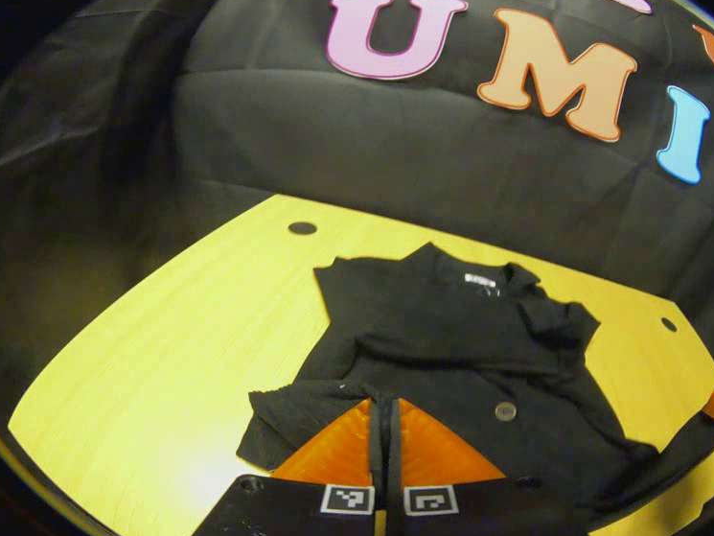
1. What's the straight distance from pixel column 291, row 65 over to pixel column 469, row 240? In inches, please.
approximately 23.7 inches
2. So how far away from us is pixel column 633, row 380 in this picture? In inches, please.
approximately 11.5 inches
3. Taking depth into account, what's the distance between pixel column 615, row 268 and pixel column 217, row 401? In inches, please.
approximately 34.7 inches
4. Which is farther out, pixel column 369, row 323 or pixel column 291, row 65?
pixel column 291, row 65
5. does pixel column 562, row 102 sit further than 30 inches away from the lens
no
